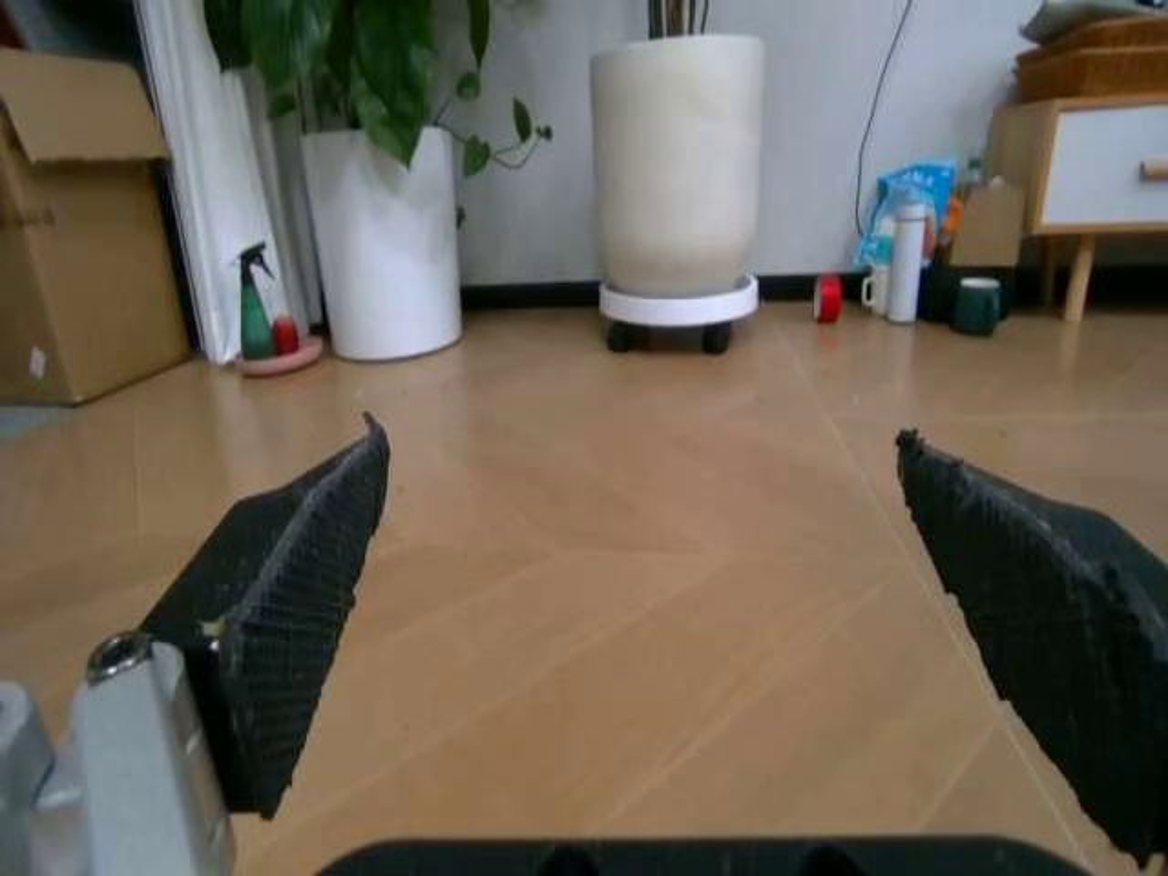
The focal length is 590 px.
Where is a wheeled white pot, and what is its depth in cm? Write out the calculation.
Location: (384, 218)
Edges: (318, 247), (455, 239)
Size in the image = √((455 − 318)² + (247 − 239)²) = 137 px
Real size ≈ 33.7 cm
Distance from the camera = focal length × real size ÷ size in the image = 590 × 33.7 ÷ 137 = 145.1 cm
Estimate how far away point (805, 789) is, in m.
0.457
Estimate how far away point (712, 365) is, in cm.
132.7
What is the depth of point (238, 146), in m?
1.480
